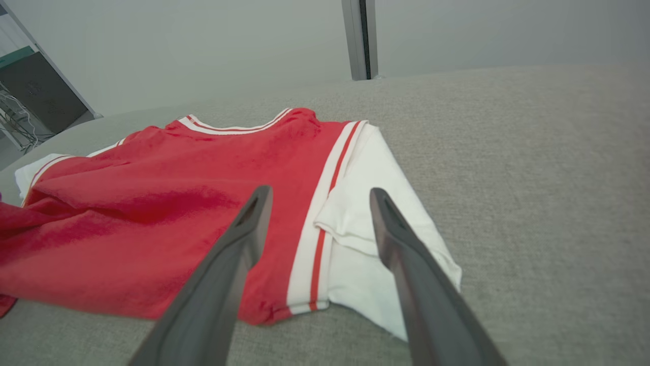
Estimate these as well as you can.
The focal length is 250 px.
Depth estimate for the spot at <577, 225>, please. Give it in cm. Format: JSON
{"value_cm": 12.1}

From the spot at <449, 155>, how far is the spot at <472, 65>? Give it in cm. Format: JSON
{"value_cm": 46.7}

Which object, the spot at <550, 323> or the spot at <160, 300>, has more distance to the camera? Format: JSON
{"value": "spot at <160, 300>"}

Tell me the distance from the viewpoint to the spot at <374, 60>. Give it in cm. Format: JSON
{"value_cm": 56.0}

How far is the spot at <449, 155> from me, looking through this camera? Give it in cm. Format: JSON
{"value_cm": 17.4}

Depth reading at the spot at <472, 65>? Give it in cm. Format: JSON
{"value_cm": 51.5}

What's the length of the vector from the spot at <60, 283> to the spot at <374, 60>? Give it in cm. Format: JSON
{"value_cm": 60.4}

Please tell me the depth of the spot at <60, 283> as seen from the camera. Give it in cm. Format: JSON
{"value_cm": 14.8}

